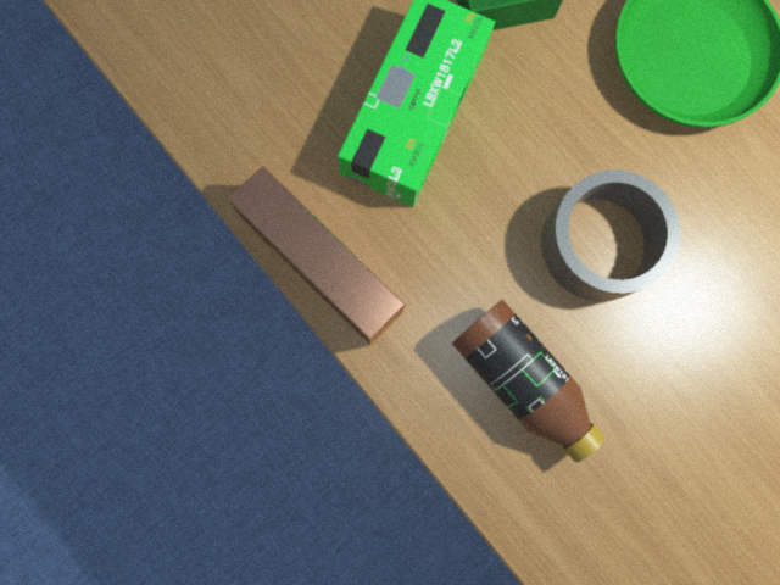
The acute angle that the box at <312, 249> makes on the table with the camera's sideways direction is 45°.
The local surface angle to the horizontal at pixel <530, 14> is 90°.
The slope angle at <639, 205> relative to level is 90°.
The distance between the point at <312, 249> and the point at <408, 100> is 13.9 cm.
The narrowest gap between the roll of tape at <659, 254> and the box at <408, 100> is 10.4 cm.
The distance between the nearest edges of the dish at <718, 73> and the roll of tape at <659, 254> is 6.4 cm.
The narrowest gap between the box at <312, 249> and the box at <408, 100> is 4.6 cm.
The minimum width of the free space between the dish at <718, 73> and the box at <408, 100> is 10.2 cm.
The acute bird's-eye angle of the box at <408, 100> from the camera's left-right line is 66°.
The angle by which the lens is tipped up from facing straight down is 9°.
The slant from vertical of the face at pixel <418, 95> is 90°.
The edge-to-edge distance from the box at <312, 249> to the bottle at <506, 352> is 4.5 cm.
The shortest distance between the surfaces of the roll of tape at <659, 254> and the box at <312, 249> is 12.4 cm.
